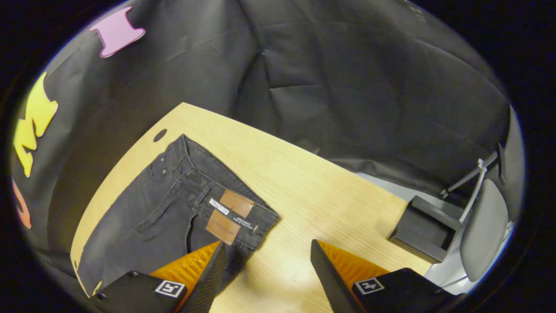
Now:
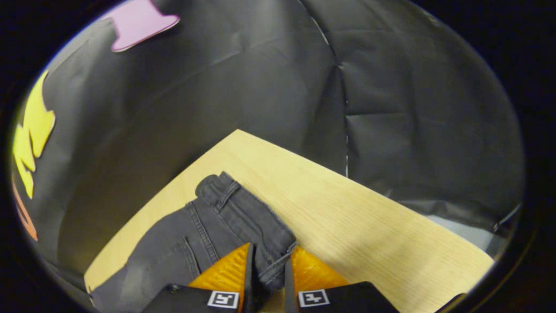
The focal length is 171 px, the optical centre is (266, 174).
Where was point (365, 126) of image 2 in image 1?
[285, 95]
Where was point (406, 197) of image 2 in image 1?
[334, 155]
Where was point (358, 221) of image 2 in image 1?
[217, 131]
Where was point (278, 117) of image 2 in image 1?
[210, 92]
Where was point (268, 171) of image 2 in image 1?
[191, 120]
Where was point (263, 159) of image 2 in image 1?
[190, 116]
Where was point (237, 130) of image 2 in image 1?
[183, 103]
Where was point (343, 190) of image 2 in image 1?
[217, 121]
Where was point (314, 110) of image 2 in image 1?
[237, 86]
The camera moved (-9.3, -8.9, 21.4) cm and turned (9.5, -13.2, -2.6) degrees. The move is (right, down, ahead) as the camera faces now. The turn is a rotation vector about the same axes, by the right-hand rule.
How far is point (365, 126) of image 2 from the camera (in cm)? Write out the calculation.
In image 1: (285, 95)
Lens distortion: too large to triangulate
Depth ≈ 55.0 cm
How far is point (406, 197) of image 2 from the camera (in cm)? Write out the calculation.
In image 1: (334, 155)
Lens distortion: too large to triangulate
Depth ≈ 69.5 cm
